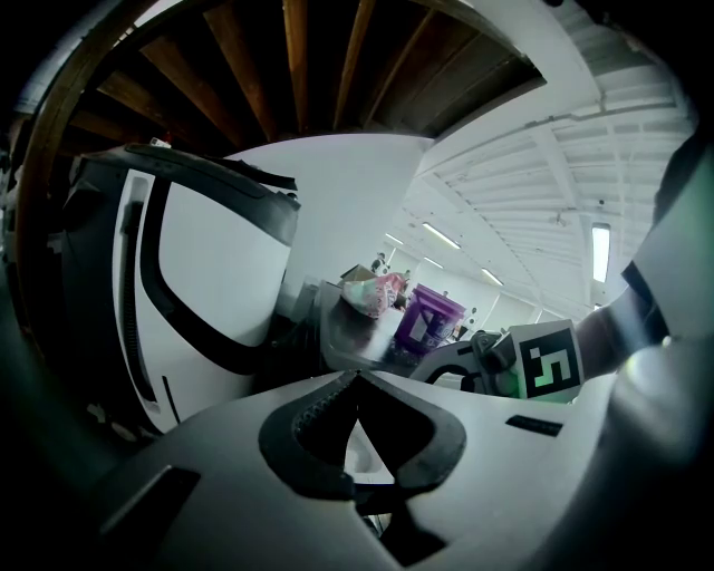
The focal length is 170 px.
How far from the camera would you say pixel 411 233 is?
15.528 feet

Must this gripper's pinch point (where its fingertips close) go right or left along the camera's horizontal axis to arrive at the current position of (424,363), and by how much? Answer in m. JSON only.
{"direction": "right", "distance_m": 0.070}

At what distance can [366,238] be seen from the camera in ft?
5.35

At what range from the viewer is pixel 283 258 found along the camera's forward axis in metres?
0.41

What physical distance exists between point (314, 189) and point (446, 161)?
145.1cm

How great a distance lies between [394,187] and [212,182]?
166.9 centimetres

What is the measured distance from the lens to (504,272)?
386.2cm

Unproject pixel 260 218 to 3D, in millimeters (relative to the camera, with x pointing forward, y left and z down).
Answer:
(296, 187, -139)

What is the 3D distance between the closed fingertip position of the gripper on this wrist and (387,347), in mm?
302

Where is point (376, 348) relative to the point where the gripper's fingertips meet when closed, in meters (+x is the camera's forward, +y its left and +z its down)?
(0.251, -0.040, 0.081)

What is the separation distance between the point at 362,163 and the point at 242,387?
5.874ft

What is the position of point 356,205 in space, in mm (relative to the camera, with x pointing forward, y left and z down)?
(1494, -14, -776)

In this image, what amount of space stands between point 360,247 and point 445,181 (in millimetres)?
1820

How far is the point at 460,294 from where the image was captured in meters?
5.40

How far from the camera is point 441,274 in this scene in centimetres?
581.4

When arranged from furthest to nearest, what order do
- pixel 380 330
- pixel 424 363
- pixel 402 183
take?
pixel 402 183, pixel 380 330, pixel 424 363

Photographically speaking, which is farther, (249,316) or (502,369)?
(249,316)

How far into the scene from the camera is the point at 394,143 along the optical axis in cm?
135.0

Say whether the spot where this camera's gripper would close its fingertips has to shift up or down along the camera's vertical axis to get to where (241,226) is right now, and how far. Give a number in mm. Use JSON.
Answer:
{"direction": "up", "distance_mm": 168}

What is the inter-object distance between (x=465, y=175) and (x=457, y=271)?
14.054 ft

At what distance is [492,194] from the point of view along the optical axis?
5.784 feet

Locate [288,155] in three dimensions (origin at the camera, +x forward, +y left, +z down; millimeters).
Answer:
(1185, 575, -1150)

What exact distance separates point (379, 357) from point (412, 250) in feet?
18.68

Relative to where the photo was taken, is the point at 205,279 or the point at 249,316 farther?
the point at 249,316

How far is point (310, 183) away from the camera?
131.8cm

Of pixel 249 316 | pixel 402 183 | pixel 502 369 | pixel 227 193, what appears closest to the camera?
pixel 502 369

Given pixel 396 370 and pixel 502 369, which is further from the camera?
pixel 396 370
